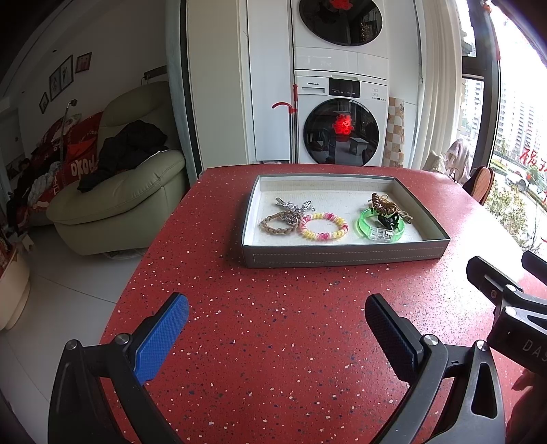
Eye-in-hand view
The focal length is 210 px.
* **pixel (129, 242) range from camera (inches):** 36
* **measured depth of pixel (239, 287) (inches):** 9
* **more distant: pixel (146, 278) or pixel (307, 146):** pixel (307, 146)
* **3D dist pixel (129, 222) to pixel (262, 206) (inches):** 33
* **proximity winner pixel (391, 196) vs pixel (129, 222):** pixel (391, 196)
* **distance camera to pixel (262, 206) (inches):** 15
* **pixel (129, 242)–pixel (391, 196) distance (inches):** 45
